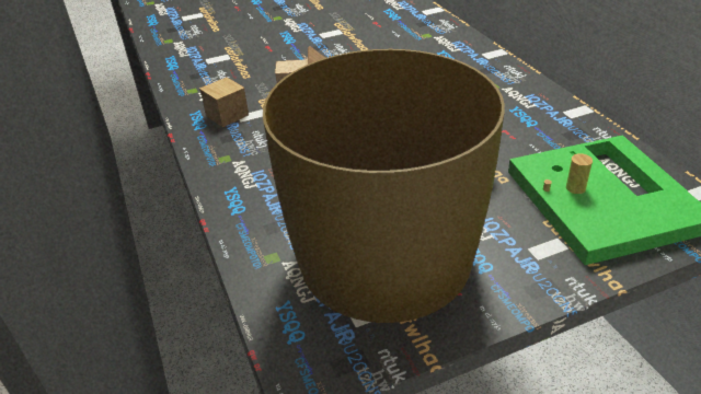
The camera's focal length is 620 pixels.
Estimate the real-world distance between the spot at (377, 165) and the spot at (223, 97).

318mm

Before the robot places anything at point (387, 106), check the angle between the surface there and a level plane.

87 deg

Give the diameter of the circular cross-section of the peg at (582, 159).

25mm

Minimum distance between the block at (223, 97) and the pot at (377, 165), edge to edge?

288mm

